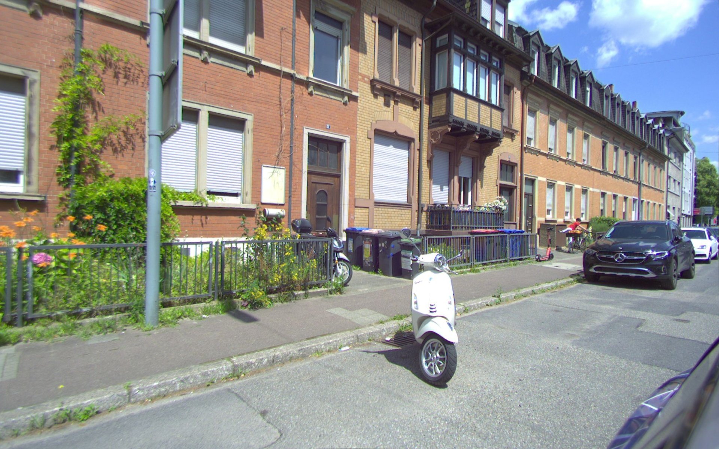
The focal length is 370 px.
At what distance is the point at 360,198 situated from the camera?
35.8 feet

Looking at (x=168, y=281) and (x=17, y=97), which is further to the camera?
(x=17, y=97)

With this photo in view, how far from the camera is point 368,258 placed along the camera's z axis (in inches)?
375

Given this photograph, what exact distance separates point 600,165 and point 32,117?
27351 mm

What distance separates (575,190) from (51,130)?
915 inches

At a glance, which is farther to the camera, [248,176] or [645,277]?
[645,277]

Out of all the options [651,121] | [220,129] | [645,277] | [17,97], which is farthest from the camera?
[651,121]

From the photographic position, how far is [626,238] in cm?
956

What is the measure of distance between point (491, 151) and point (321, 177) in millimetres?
7827

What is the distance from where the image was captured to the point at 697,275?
34.8 feet

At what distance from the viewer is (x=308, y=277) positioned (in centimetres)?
664

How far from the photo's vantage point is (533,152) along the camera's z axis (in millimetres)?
17837

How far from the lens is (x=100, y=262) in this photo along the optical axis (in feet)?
20.6

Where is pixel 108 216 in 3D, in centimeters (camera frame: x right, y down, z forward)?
(-437, -6, 659)

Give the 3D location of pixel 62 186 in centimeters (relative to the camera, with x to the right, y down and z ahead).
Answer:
(-513, -57, 653)

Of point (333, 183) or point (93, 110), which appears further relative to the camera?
point (333, 183)

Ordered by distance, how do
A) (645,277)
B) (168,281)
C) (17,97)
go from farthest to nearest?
(645,277) → (17,97) → (168,281)

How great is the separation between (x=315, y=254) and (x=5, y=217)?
5079 mm

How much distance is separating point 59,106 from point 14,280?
359 centimetres

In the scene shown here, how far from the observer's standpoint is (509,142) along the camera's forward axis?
53.6 ft

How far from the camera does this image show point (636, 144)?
28.5 meters

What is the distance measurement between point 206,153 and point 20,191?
3118mm

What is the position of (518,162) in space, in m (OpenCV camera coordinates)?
(7.48, -2.51, 16.95)
